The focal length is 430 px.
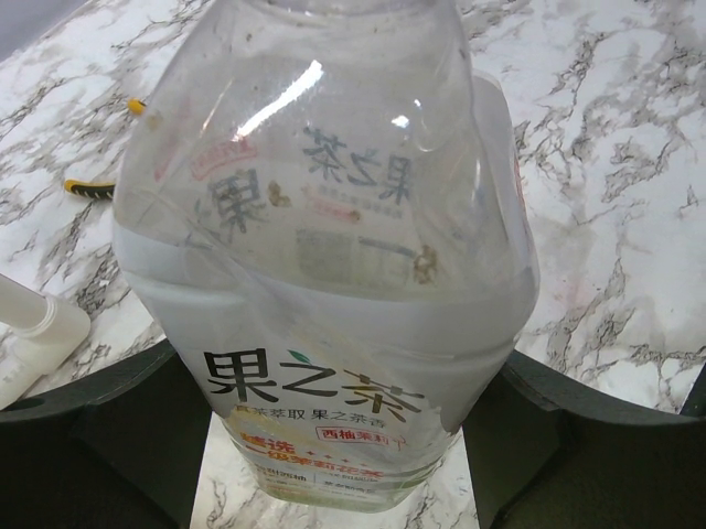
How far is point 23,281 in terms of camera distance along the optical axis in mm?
362

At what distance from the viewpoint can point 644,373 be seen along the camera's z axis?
301 millimetres

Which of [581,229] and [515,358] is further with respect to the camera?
[581,229]

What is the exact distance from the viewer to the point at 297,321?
0.257 ft

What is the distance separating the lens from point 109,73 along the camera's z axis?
0.458 meters

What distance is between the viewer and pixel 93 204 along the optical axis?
1.277 ft

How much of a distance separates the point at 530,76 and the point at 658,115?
0.390ft

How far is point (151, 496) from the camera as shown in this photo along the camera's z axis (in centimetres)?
9.1

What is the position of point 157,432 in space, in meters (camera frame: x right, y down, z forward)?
(-0.043, 0.035, 0.093)

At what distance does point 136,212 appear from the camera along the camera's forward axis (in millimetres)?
75

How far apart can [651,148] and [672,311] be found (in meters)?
0.151

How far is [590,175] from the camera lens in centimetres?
36.8

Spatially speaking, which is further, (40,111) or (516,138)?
(40,111)

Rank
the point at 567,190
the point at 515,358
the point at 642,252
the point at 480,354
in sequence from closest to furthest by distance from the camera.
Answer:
the point at 480,354, the point at 515,358, the point at 642,252, the point at 567,190

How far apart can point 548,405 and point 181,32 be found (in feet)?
1.785

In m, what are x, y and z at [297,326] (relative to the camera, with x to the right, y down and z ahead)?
(-0.011, 0.010, 0.080)

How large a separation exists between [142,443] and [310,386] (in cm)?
3.6
